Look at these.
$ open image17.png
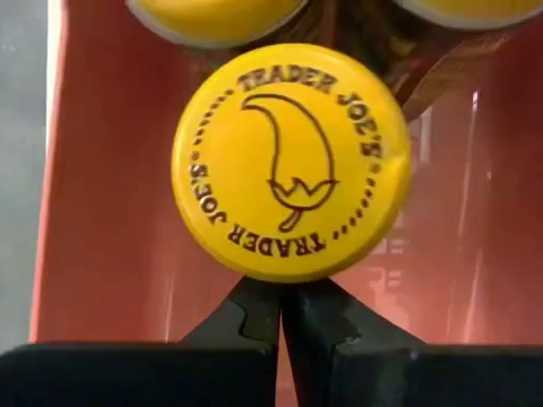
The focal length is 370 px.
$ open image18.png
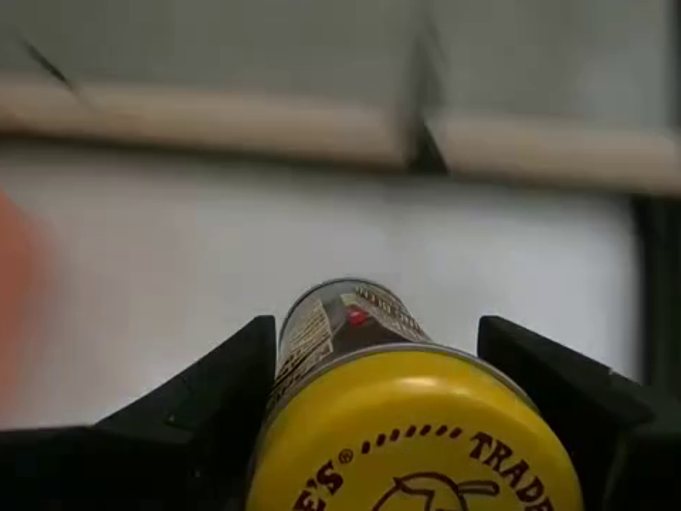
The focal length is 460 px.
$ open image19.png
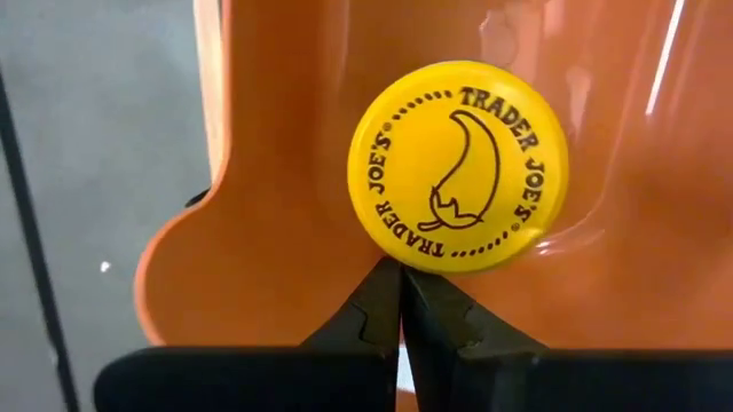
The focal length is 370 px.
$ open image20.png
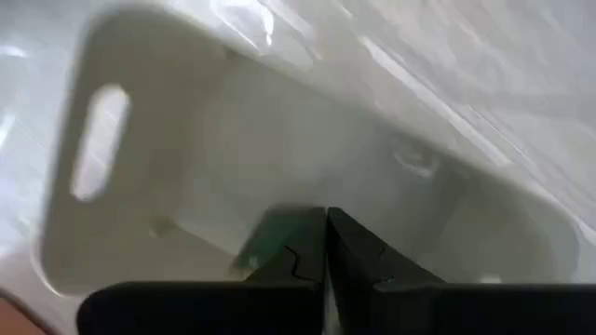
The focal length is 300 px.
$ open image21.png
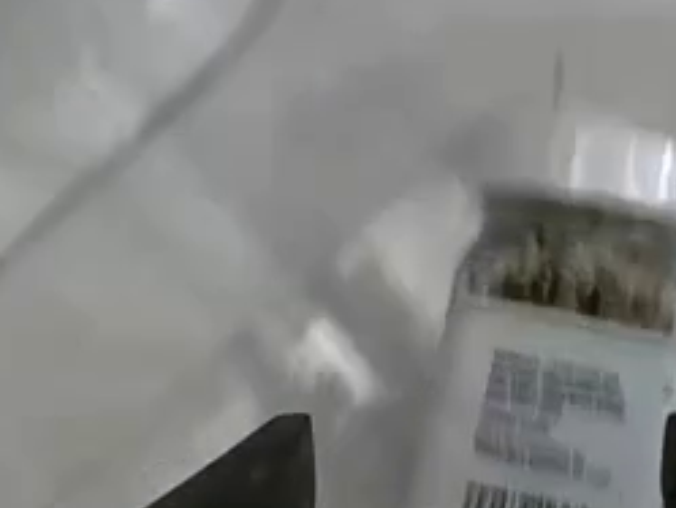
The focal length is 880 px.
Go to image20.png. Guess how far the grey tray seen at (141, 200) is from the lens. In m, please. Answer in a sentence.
The grey tray seen at (141, 200) sits about 0.210 m away.
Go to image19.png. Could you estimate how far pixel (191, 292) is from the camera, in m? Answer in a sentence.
Its depth is about 0.111 m.
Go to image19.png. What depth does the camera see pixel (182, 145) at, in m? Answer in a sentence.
I'd estimate 1.196 m.
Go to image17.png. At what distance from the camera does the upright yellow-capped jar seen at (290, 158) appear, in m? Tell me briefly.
0.069 m from the camera.
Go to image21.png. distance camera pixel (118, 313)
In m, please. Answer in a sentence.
The camera is 0.223 m from pixel (118, 313).
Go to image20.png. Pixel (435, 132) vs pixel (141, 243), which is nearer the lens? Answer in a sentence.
Pixel (435, 132) is nearer the lens.
